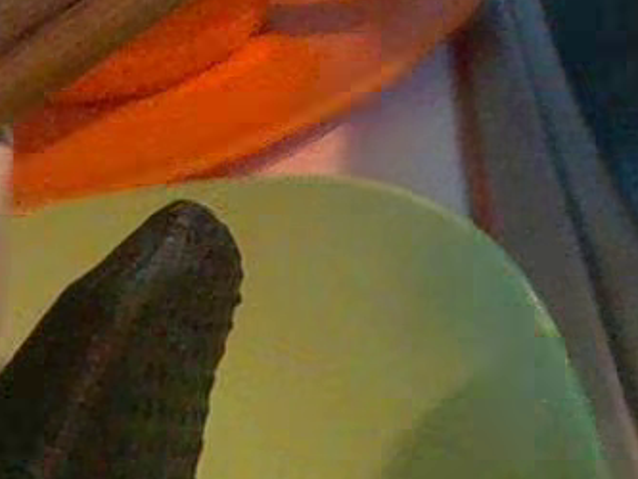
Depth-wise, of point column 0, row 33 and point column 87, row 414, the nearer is point column 87, row 414.
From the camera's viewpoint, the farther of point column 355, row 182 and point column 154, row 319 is point column 355, row 182.
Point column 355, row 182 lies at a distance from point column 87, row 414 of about 100 millimeters.
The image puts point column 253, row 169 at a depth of 203 millimeters.
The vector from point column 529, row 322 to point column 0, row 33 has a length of 82 millimeters.
